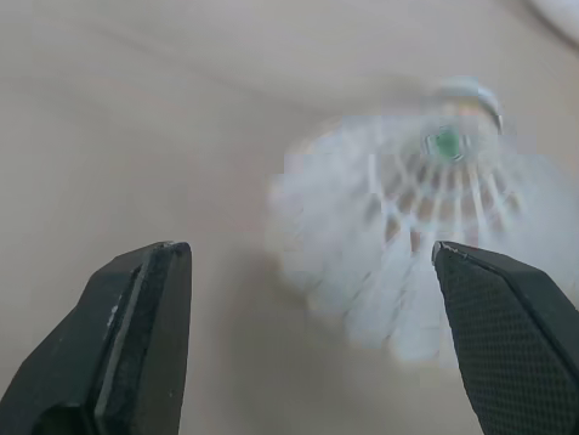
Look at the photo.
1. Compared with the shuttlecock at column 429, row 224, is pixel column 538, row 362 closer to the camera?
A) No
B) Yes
B
